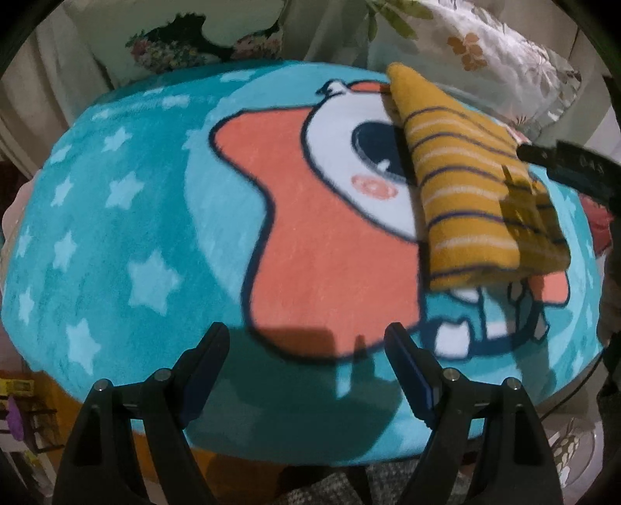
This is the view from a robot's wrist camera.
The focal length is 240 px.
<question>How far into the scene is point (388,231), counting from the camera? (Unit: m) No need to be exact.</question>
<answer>0.20 m</answer>
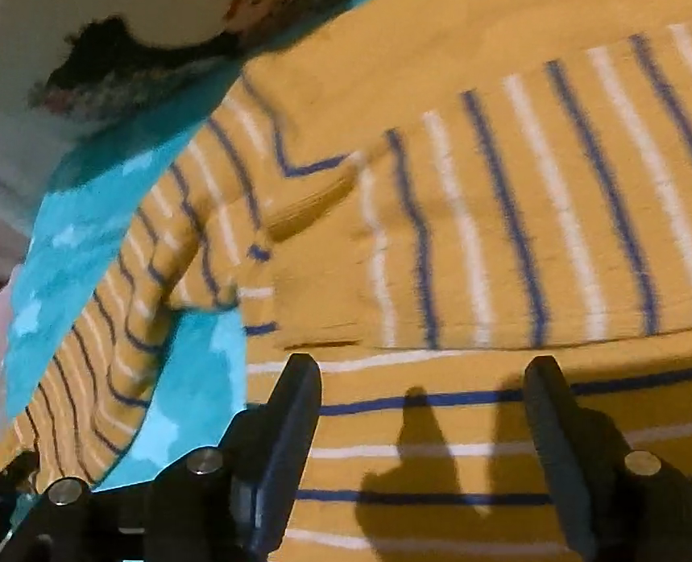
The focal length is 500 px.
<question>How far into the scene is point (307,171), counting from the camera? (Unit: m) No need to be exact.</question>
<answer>0.21 m</answer>
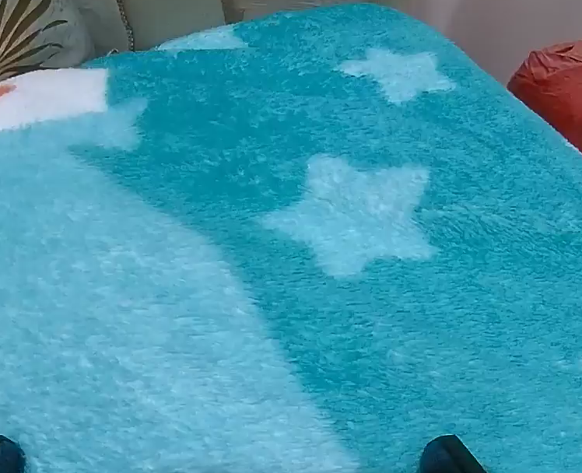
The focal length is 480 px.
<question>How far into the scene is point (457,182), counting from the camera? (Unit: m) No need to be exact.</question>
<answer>0.17 m</answer>
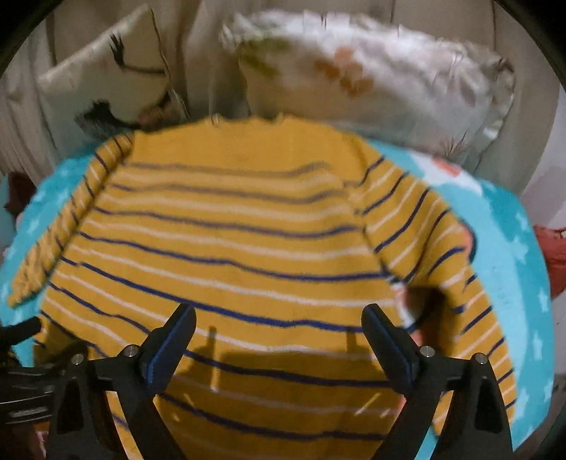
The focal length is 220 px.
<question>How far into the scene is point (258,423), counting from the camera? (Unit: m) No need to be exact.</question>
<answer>0.11 m</answer>
